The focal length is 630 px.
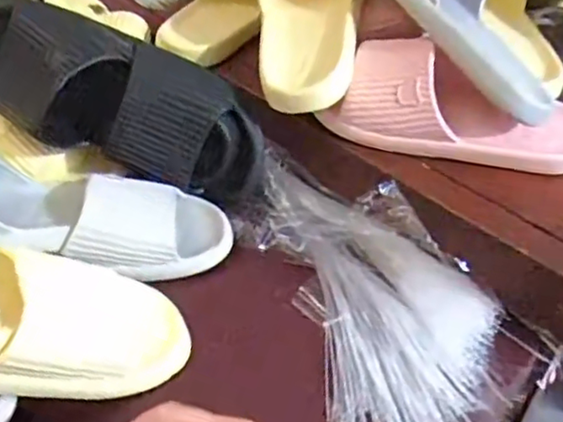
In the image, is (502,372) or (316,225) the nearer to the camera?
(502,372)

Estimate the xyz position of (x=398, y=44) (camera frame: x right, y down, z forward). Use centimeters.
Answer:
(10.6, -15.1, 56.4)

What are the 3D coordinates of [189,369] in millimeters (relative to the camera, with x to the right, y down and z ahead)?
(-68, 118, 484)

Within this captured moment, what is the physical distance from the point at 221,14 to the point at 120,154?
25.6 centimetres

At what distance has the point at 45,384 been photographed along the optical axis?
0.430m

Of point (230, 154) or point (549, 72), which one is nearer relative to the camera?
point (230, 154)

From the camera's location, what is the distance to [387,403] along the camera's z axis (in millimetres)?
458

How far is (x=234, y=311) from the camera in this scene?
52.0cm

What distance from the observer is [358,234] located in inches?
22.04

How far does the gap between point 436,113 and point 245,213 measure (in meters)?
0.205

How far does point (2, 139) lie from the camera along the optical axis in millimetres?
626

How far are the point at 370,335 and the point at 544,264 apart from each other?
0.143m

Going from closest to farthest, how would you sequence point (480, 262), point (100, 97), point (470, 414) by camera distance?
point (470, 414)
point (480, 262)
point (100, 97)

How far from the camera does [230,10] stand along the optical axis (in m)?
0.754

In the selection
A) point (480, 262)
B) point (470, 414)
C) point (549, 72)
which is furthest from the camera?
point (549, 72)

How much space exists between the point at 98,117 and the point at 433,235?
31.1cm

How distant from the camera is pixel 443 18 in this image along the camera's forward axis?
52.9 centimetres

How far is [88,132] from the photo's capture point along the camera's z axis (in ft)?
1.913

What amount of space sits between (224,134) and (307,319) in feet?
0.606

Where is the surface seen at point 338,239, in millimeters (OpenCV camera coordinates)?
(51, 25, 563)

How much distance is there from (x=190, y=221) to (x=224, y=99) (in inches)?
4.53

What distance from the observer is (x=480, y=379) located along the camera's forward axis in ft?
1.530

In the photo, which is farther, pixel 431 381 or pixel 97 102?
pixel 97 102
